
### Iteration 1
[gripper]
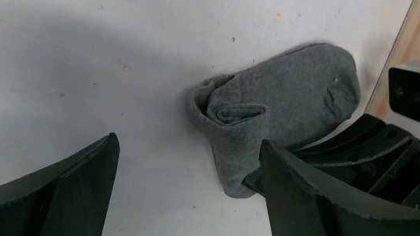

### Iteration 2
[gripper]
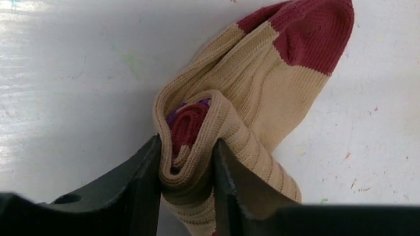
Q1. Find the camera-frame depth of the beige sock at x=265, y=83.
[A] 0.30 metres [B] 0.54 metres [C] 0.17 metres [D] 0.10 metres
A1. C

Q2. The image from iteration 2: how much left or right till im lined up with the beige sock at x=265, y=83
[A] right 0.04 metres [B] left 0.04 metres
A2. A

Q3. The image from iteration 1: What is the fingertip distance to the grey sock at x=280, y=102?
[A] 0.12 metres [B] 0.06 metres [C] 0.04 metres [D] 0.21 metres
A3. A

